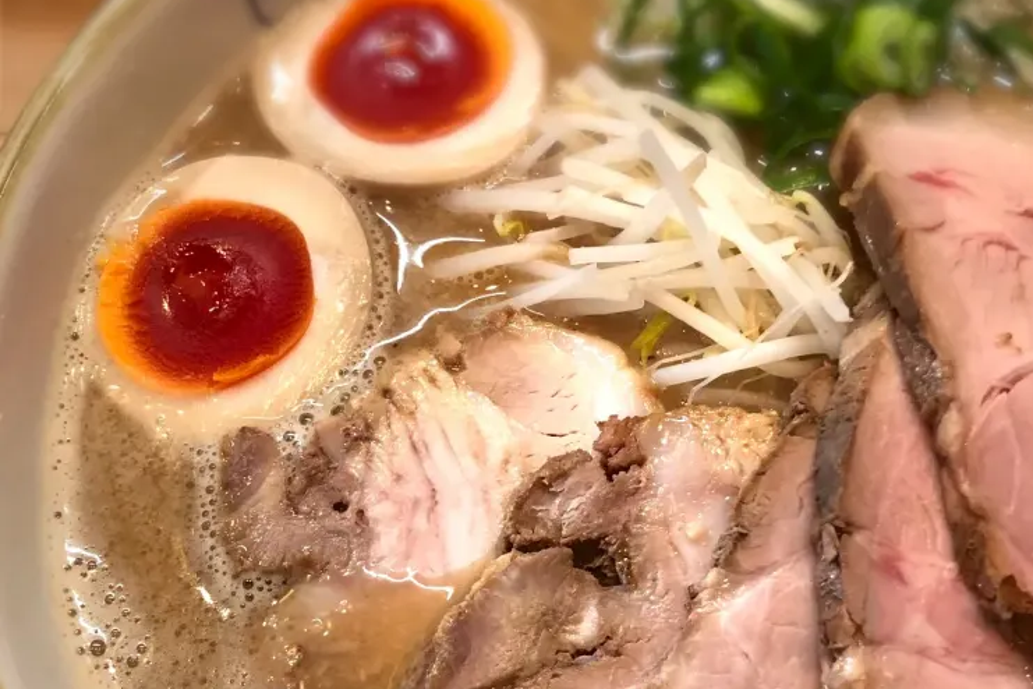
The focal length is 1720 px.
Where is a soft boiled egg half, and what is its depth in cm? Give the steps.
Position in the image: (402, 76)
Opposite edges: (251, 73), (542, 76)
Size in the image = √((542 − 251)² + (76 − 73)²) = 291 px
Real size ≈ 4.7 cm
Distance = focal length × real size / size in the image = 1720 × 4.7 / 291 = 27.8 cm
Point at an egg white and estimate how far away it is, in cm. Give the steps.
Position in the image: (375, 154)
Opposite edges: (251, 69), (533, 115)
Size in the image = √((533 − 251)² + (115 − 69)²) = 286 px
Real size ≈ 4.5 cm
Distance = focal length × real size / size in the image = 1720 × 4.5 / 286 = 27.1 cm
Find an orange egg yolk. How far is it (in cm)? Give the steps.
Position in the image: (207, 294)
Opposite edges: (102, 336), (308, 253)
Size in the image = √((308 − 102)² + (336 − 253)²) = 222 px
Real size ≈ 3.4 cm
Distance = focal length × real size / size in the image = 1720 × 3.4 / 222 = 26.3 cm
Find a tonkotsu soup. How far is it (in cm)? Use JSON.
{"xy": [676, 463], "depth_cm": 24.5}
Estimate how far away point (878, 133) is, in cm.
26.0
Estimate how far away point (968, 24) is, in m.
0.28
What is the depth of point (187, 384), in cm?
25.7
